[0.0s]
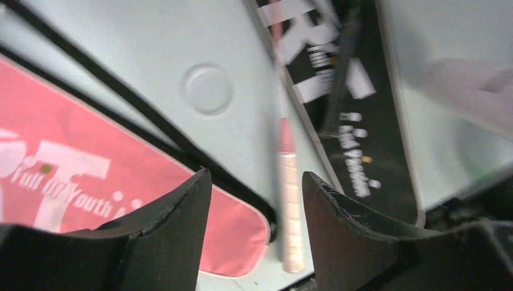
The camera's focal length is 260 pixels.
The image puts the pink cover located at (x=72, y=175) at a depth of 30.6 centimetres.
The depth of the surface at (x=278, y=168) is 36.9 centimetres.
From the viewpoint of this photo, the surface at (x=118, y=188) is 31.4 centimetres away.
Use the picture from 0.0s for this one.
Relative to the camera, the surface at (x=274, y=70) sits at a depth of 36.9 centimetres.
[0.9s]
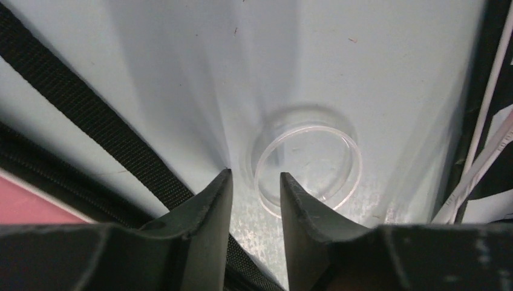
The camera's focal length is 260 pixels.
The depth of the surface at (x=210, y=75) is 12.6 centimetres.
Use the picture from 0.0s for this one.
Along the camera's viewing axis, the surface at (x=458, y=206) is 42.0 centimetres out.
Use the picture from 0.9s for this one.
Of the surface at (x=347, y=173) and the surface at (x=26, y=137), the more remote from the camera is the surface at (x=347, y=173).
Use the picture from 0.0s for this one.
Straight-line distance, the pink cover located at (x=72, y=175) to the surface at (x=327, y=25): 38.8 centimetres.
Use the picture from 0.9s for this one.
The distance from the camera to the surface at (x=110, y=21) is 11.0 centimetres.
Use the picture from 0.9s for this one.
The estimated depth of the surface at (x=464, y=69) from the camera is 14.5 centimetres.
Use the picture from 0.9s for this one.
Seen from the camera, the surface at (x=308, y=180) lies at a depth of 16.5 centimetres.
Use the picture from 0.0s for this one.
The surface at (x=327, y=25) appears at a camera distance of 37.4 centimetres.
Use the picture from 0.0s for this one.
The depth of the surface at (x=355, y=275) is 6.9 centimetres.
